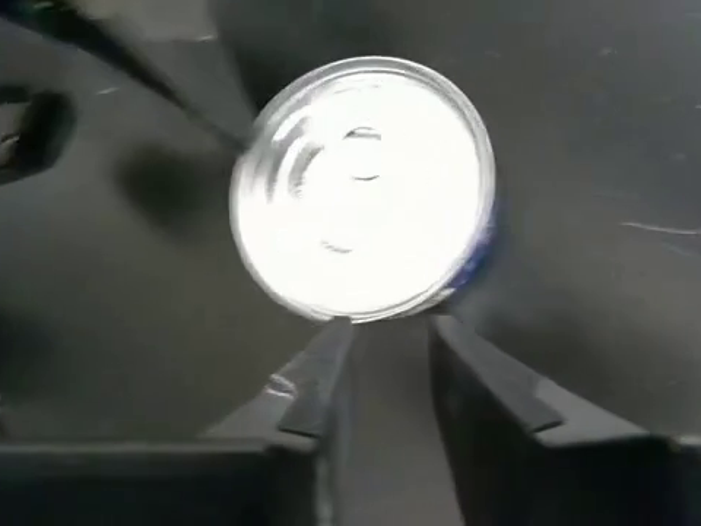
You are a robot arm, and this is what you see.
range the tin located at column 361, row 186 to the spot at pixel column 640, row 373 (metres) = 0.104
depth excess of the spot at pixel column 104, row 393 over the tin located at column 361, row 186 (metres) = 0.073
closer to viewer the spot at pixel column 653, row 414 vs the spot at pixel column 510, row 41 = spot at pixel column 653, row 414
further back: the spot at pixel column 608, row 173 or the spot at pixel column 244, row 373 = spot at pixel column 244, row 373
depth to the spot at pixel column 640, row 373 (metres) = 0.145
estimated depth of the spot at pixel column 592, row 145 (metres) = 0.157
